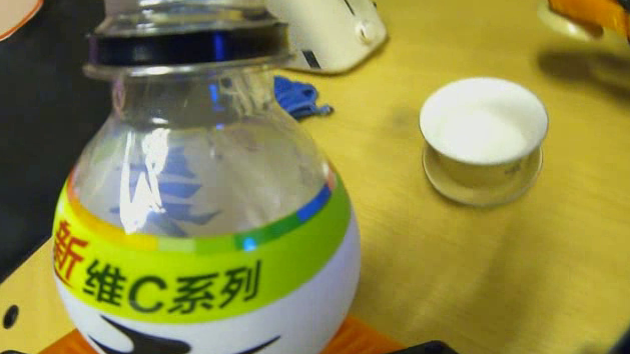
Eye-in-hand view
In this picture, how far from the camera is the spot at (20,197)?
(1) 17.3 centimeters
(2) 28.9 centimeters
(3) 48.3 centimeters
3
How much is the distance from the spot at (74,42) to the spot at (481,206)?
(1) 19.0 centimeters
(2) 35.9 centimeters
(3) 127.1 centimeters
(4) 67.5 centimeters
4
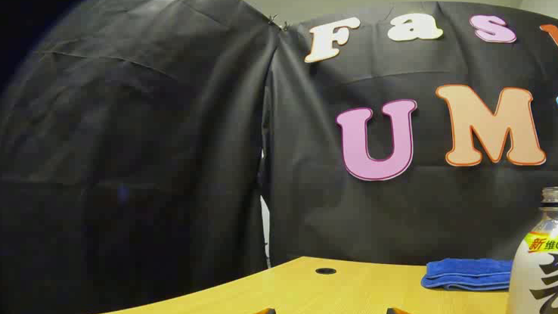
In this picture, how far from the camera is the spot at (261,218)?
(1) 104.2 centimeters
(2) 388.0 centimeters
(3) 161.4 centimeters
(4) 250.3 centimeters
1
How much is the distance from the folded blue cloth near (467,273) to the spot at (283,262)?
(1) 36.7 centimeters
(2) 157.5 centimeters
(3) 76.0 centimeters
3
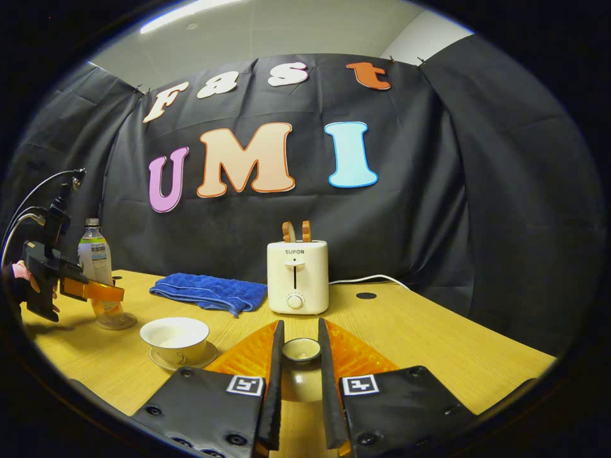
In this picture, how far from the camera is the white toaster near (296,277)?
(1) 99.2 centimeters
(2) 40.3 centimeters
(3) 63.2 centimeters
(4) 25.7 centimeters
2
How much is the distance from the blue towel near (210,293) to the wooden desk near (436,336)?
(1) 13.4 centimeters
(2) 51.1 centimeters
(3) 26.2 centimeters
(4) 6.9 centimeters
2
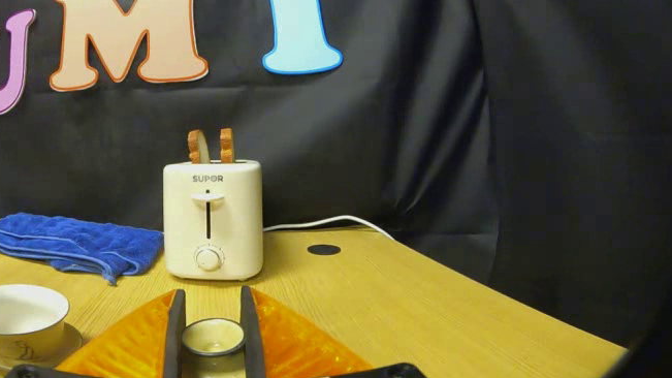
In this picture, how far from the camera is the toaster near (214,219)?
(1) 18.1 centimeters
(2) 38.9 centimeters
2
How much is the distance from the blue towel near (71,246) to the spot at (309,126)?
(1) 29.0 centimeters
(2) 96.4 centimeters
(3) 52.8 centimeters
3
